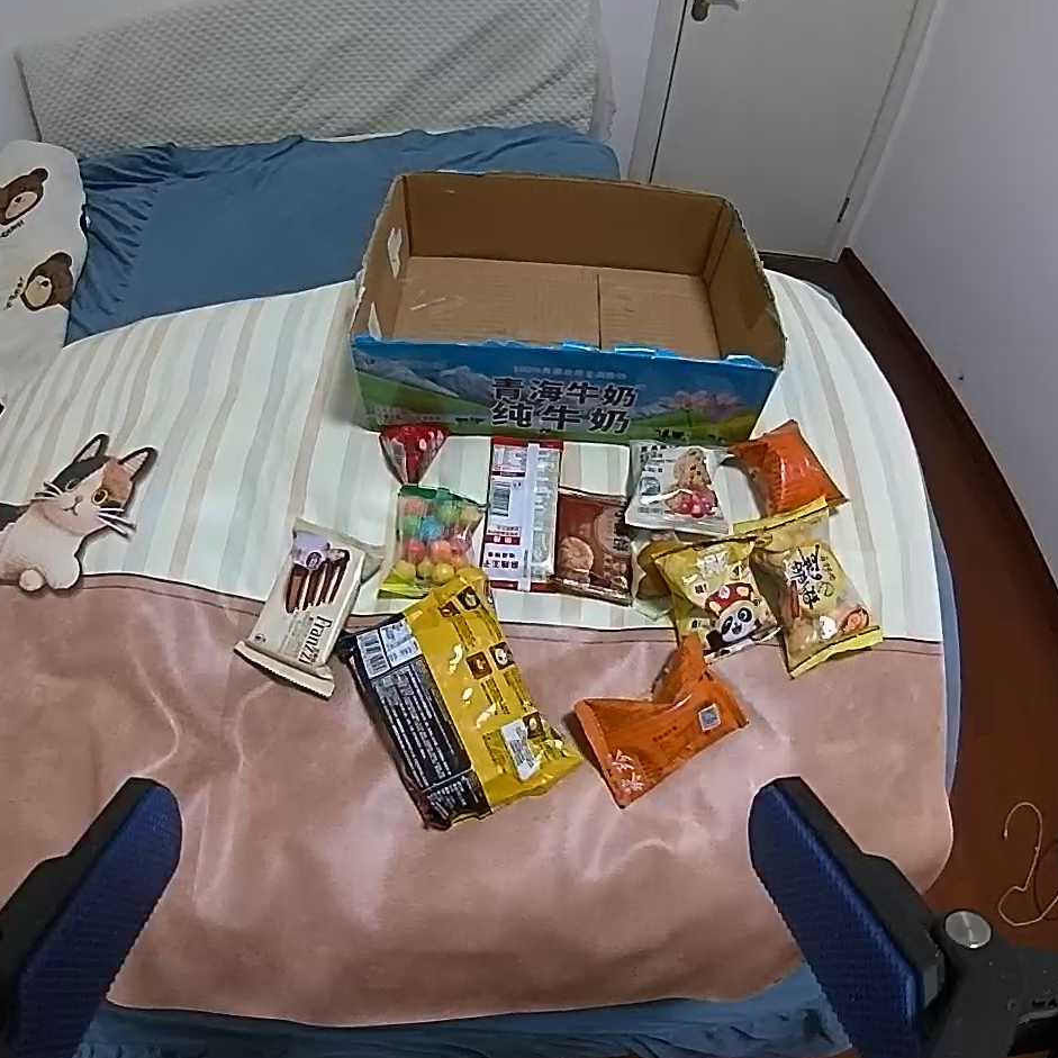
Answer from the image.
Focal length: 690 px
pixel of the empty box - (561, 379)
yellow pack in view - yes
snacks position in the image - (572, 581)
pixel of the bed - (258, 829)
